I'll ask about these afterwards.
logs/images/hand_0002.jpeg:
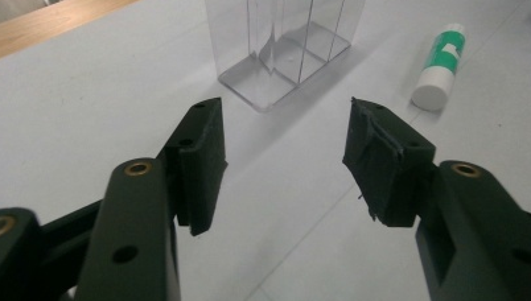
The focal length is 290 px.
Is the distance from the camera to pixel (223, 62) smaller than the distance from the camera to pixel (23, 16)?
yes

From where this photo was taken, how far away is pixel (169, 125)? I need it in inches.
8.7

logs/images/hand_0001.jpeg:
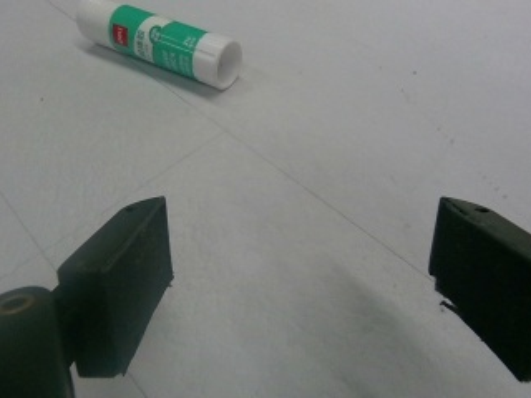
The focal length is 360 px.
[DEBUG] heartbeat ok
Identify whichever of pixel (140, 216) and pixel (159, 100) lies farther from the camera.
pixel (159, 100)

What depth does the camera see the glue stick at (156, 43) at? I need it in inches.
7.3

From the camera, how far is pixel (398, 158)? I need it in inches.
6.5

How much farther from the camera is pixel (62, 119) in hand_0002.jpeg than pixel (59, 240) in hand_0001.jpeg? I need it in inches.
3.3

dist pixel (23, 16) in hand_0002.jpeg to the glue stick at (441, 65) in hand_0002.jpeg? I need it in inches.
17.3

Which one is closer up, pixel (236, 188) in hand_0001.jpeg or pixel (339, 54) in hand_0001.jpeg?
pixel (236, 188) in hand_0001.jpeg

